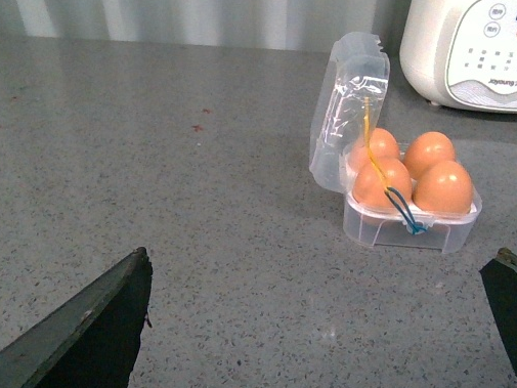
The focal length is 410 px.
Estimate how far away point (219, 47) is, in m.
0.760
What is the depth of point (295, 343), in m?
0.237
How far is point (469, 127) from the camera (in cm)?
51.0
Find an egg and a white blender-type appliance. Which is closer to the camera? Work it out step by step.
Egg: at (443, 188), depth ≈ 29.1 cm
White blender-type appliance: at (501, 28), depth ≈ 46.0 cm
Compare the depths: 29.1 < 46.0
Closer: egg
